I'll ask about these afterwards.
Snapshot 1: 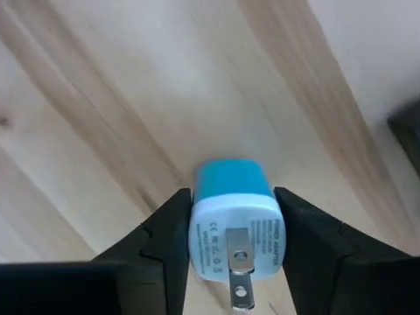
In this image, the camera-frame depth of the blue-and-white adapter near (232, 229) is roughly 85 mm.
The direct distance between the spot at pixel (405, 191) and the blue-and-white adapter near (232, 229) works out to 85 mm.
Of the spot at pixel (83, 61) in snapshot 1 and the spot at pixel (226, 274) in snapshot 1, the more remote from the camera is the spot at pixel (83, 61) in snapshot 1.
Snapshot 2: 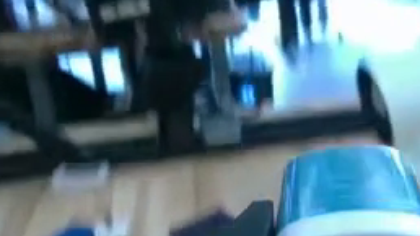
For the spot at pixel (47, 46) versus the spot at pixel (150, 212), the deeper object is the spot at pixel (47, 46).
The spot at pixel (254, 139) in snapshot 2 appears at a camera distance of 750 mm.
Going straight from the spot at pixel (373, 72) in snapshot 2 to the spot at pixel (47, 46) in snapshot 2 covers 1349 mm.
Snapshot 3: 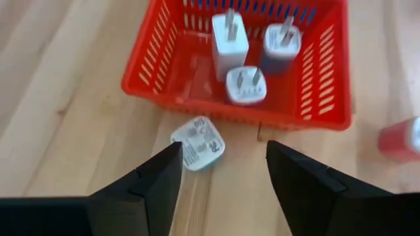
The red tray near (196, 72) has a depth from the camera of 208 mm.
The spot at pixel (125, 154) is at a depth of 188 mm.
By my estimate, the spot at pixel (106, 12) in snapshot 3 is 235 mm from the camera.
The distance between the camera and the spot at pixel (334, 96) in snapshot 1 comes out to 109 mm.
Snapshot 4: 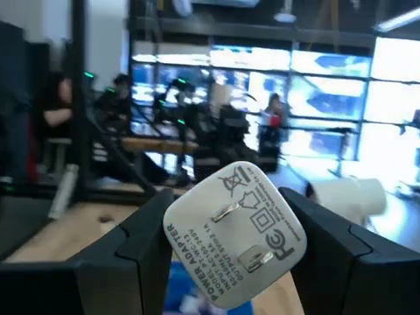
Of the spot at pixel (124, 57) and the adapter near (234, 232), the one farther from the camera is the spot at pixel (124, 57).
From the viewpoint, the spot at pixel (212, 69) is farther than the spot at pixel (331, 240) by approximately 3887 mm.
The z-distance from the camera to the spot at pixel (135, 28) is 3553 mm.
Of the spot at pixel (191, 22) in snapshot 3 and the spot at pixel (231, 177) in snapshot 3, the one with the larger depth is the spot at pixel (191, 22) in snapshot 3.
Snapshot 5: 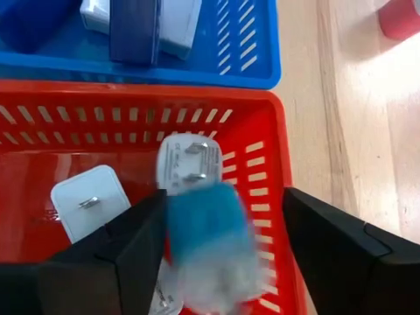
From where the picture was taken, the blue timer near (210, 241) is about 106 mm away.
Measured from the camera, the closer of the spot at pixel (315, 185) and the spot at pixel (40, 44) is the spot at pixel (40, 44).
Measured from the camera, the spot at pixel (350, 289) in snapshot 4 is 61 mm away.
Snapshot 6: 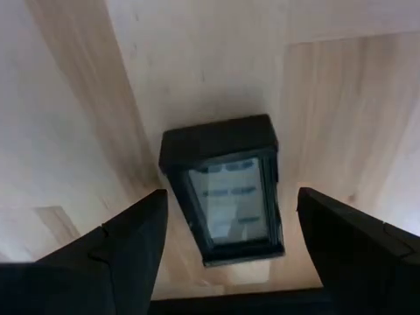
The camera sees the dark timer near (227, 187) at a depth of 98 mm.
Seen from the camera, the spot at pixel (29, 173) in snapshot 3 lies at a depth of 182 mm.
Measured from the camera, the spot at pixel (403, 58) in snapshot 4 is 3946 mm away.
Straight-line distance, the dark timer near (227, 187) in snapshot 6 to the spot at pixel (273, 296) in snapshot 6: 122 mm.
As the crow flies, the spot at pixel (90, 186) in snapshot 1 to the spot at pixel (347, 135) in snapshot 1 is 114 mm.
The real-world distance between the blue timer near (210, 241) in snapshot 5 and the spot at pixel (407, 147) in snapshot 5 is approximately 190 mm.
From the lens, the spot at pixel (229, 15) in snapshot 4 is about 3946 mm away.
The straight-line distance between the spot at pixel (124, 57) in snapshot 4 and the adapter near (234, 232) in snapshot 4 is 3701 mm.
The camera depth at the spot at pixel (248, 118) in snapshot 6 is 96 mm.
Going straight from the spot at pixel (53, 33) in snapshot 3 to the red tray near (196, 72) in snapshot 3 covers 161 mm.
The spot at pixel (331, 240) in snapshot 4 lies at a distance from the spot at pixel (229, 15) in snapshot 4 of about 4371 mm.
